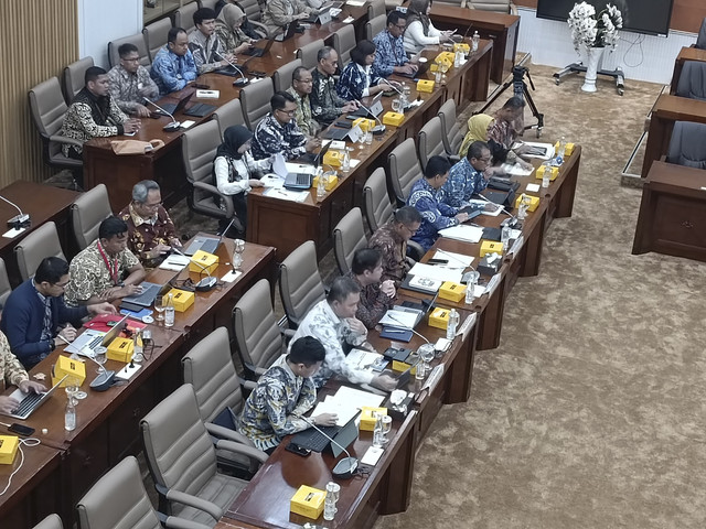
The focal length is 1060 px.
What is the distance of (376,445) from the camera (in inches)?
217

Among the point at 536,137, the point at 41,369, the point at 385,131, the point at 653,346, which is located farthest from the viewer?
the point at 536,137

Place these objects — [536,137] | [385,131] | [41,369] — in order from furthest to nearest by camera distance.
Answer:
[536,137] → [385,131] → [41,369]

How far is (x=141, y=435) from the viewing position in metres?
5.18

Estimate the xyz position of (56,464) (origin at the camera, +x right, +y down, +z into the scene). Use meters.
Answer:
(-1.45, 0.98, 5.20)

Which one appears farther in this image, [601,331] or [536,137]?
[536,137]

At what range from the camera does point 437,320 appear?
6648mm

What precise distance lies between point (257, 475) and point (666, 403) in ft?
11.2

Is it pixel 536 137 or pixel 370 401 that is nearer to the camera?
pixel 370 401

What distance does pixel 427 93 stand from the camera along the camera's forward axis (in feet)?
35.3

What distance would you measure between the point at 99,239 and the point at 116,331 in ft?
2.91

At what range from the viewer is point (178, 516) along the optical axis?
5258 mm

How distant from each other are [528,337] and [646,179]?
2135 mm

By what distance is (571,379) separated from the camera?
24.9 ft

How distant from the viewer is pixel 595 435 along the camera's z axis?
6980 mm

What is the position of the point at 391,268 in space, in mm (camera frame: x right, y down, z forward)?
(271, 28, 7582)

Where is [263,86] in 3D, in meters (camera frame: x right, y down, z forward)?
(-0.84, -1.66, 9.93)

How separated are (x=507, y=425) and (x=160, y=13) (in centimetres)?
750

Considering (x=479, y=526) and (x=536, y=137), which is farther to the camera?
(x=536, y=137)

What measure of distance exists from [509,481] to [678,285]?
10.8 ft

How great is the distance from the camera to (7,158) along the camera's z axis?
29.5 feet

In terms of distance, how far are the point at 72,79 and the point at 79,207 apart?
240cm

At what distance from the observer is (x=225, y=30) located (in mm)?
11617
